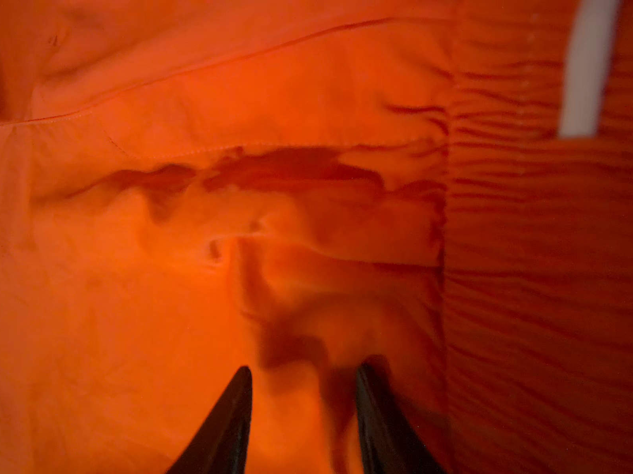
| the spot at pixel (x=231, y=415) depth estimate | 7.0 centimeters. |
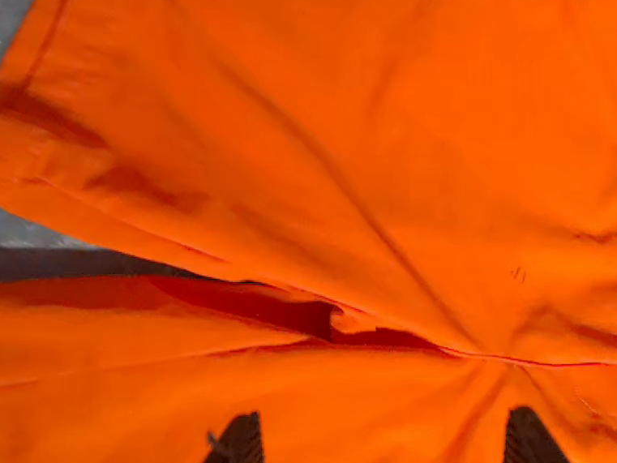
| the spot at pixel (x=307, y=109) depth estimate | 28.0 centimeters. |
